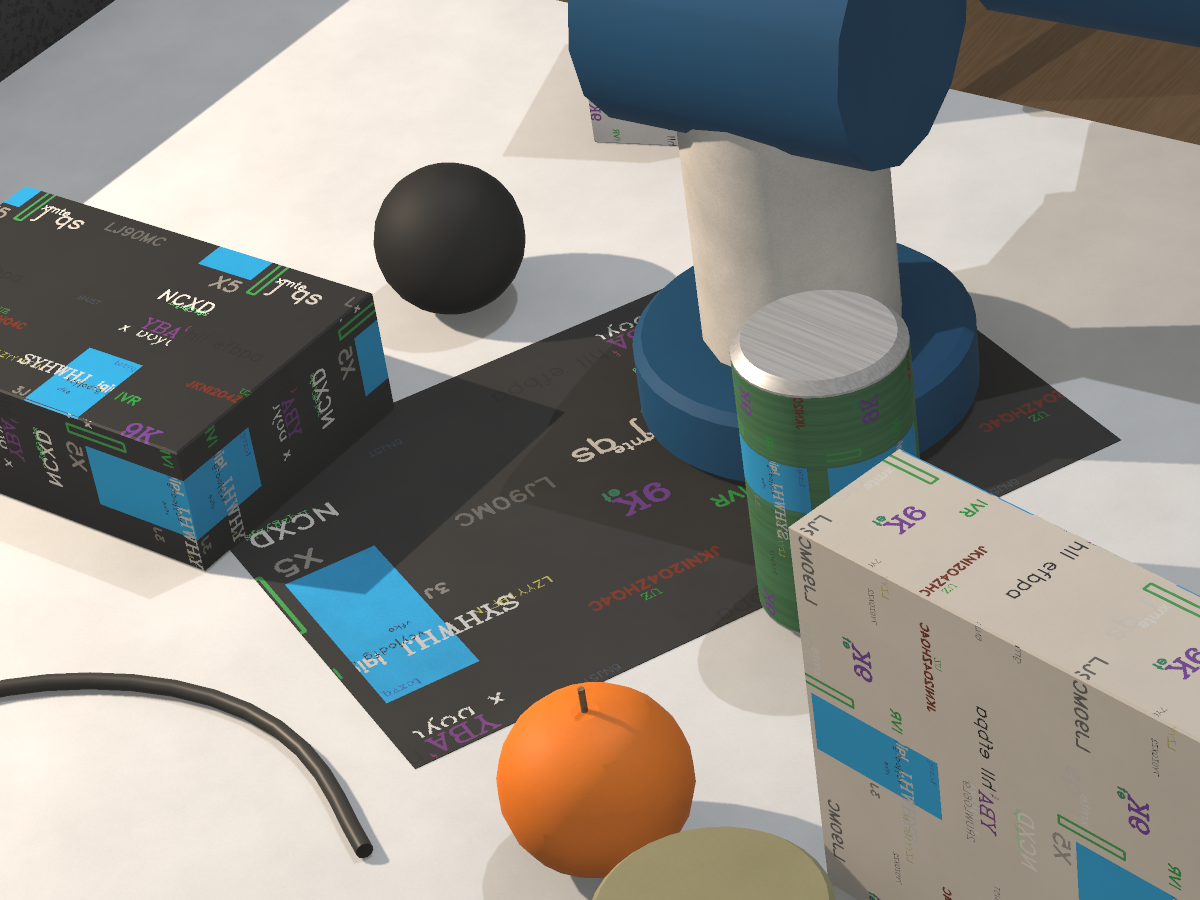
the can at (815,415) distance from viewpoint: 1.22 meters.
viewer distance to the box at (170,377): 1.38 meters.
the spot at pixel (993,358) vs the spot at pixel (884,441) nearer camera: The spot at pixel (884,441).
